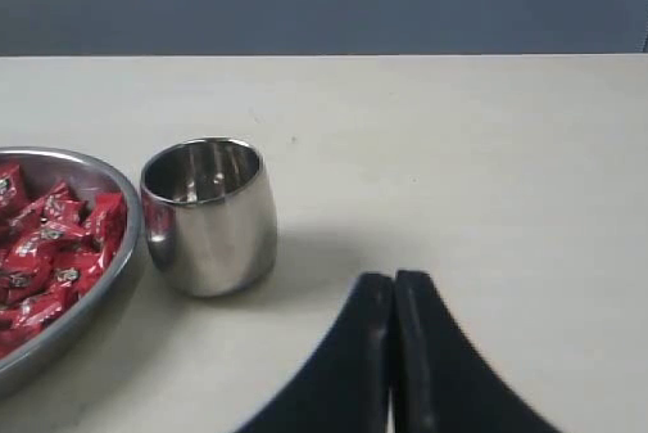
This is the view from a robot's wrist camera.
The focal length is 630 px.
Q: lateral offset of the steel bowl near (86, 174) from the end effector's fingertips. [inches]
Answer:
left 8.1 in
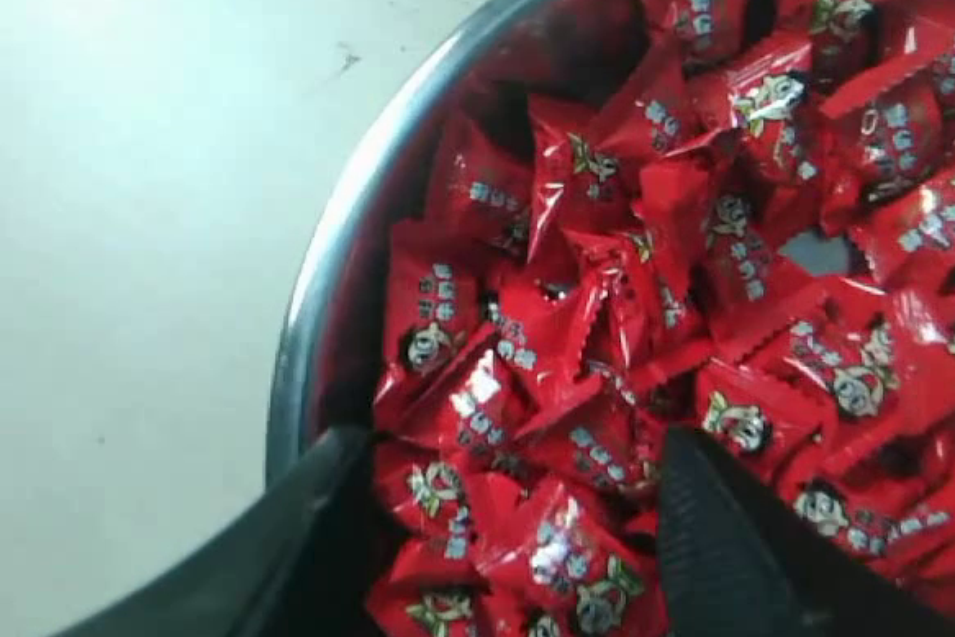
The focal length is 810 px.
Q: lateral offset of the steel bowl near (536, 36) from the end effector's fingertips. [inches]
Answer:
right 0.2 in
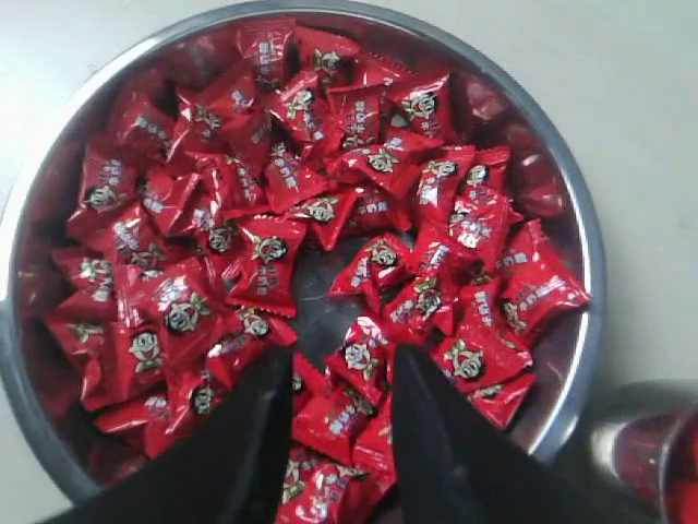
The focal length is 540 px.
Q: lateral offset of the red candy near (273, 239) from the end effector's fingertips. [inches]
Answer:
left 1.2 in
